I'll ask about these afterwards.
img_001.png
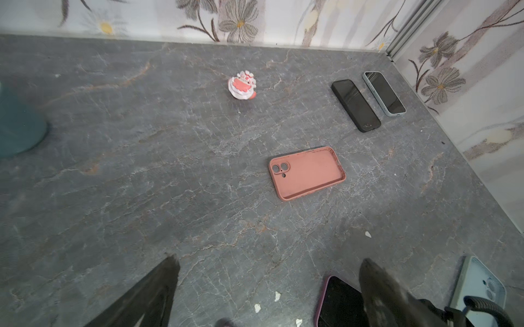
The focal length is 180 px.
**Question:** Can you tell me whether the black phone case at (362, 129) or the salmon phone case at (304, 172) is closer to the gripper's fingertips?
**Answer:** salmon phone case

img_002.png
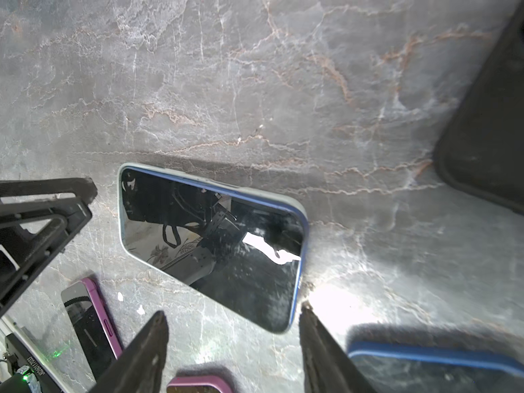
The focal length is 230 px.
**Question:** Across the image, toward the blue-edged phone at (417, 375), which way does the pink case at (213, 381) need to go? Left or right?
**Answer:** right

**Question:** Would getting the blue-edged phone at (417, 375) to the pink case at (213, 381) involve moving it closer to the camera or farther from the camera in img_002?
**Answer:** farther

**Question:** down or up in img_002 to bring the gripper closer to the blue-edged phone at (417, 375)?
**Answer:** down

